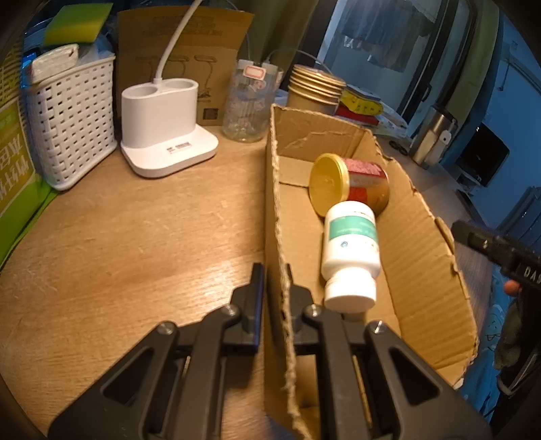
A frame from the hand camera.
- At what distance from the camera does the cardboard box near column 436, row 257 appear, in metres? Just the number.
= 0.11
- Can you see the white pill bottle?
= yes
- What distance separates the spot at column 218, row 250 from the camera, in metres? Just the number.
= 0.15
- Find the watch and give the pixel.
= watch not found
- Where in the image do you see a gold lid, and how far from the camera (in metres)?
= column 326, row 184, 0.18m
